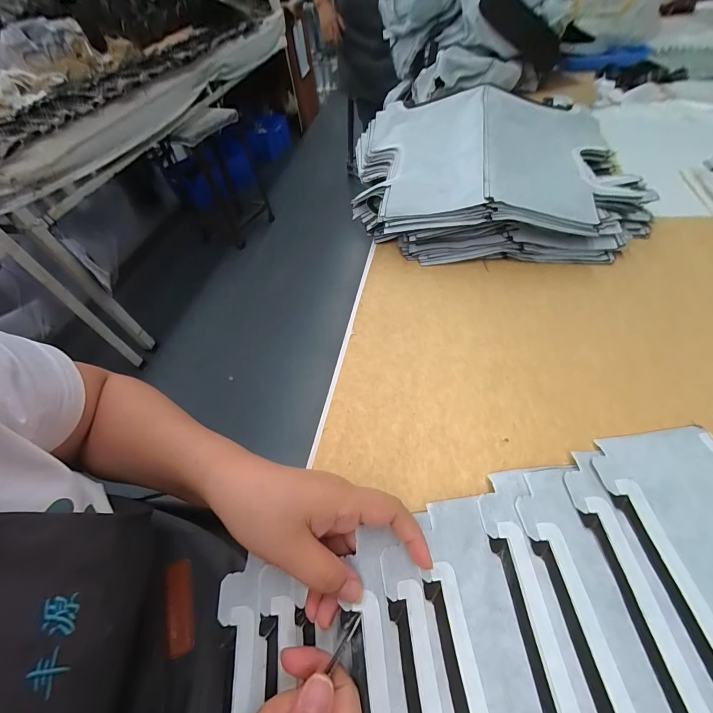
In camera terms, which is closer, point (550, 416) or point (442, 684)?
point (442, 684)

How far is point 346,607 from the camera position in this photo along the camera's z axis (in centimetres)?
19.7

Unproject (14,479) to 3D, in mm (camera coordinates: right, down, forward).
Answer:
(-171, 62, 161)

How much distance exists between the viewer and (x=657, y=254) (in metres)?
0.398

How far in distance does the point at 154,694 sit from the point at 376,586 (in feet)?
0.554

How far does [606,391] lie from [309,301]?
69.31 inches

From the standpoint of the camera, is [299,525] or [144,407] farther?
[144,407]

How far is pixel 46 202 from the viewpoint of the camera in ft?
3.328

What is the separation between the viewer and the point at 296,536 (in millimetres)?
187

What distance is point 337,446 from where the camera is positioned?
0.285 metres

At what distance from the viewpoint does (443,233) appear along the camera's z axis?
1.297 feet

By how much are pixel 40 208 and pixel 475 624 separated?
145.6 cm

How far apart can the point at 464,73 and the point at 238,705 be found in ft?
3.223

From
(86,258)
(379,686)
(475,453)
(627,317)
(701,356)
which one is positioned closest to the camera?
(379,686)

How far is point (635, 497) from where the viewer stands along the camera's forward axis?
0.238 m

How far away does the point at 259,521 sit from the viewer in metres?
0.191

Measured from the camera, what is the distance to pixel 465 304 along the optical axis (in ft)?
1.227

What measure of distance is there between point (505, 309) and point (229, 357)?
2124mm

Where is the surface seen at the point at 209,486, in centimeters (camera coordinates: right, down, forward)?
(-9.4, 8.3, 20.4)

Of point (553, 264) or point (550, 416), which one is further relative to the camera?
point (553, 264)

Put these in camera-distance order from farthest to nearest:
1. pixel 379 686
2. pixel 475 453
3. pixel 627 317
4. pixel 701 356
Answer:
pixel 627 317 > pixel 701 356 > pixel 475 453 > pixel 379 686

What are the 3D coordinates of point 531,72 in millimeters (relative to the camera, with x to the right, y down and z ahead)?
(415, -673, 760)

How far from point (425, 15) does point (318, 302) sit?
133.0 cm
